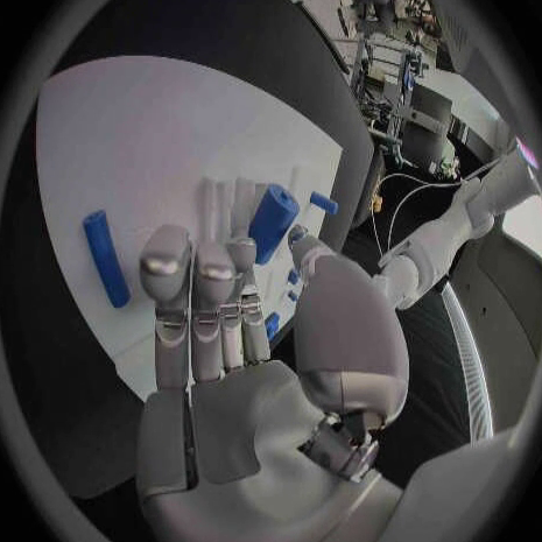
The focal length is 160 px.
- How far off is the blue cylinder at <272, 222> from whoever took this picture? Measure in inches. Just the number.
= 5.3
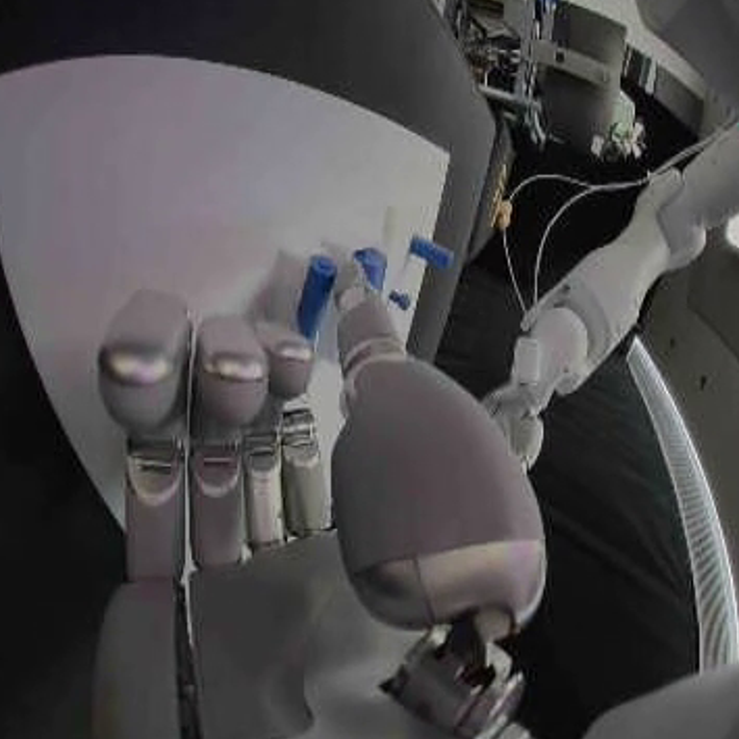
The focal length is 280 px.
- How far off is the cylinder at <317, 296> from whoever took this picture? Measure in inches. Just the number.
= 5.3
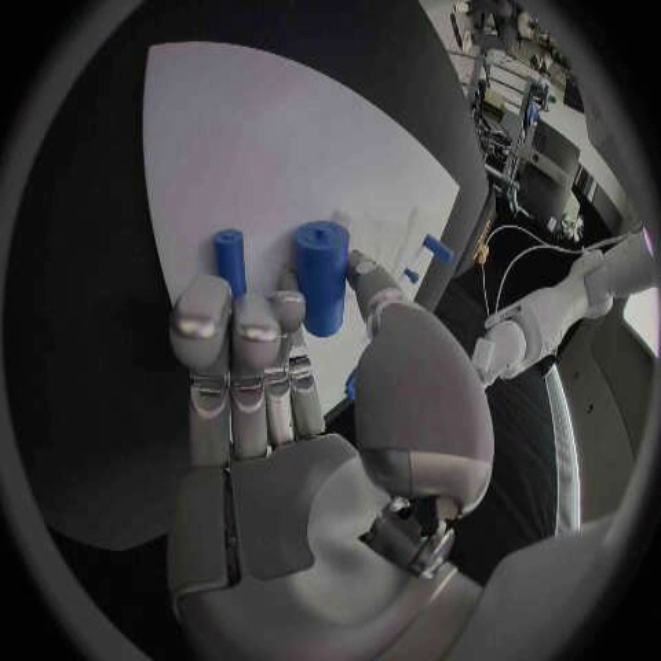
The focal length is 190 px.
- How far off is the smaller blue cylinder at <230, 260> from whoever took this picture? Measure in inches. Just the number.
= 3.0
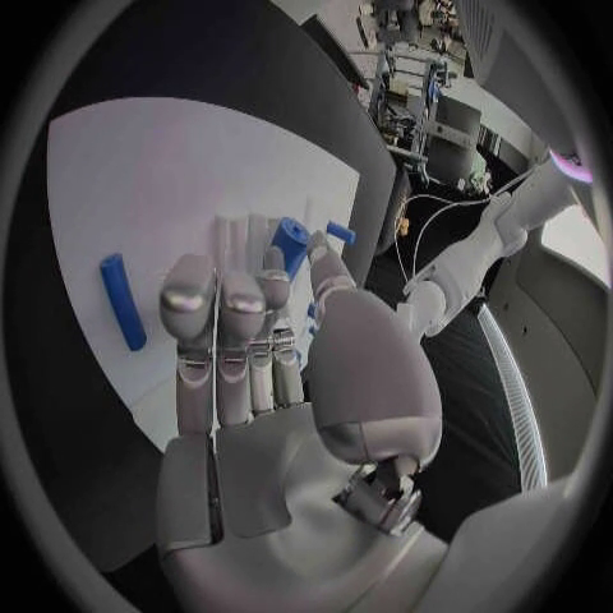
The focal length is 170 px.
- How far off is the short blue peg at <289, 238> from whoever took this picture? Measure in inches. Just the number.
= 5.6
